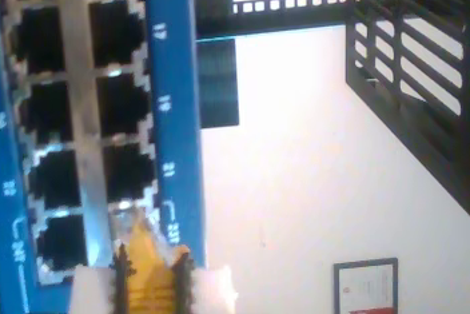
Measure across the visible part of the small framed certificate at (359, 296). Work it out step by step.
Physical size ≈ 29.4 cm
Edge pixels: (334, 296), (397, 296)
Size in pixels = 397 - 334 = 63 px
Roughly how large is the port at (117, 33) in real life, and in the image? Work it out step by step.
Physical size ≈ 1.2 cm
Edge pixels: (114, 2), (121, 64)
Size in pixels = √((121 - 114)² + (64 - 2)²) = 62 px
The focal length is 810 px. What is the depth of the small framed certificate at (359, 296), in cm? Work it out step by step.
Distance from the camera = focal length · physical size / size in pixels = 810 · 29.4 / 63 = 378.0 cm
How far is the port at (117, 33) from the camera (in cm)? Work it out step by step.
Distance from the camera = focal length · physical size / size in pixels = 810 · 1.2 / 62 = 15.7 cm
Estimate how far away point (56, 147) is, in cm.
15.8
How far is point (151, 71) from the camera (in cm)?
15.4
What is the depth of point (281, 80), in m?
3.04
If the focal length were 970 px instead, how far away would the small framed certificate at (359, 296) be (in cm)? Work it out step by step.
Distance from the camera = focal length · physical size / size in pixels = 970 · 29.4 / 63 = 452.7 cm
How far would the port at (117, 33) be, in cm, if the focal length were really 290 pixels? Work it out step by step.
Distance from the camera = focal length · physical size / size in pixels = 290 · 1.2 / 62 = 5.6 cm
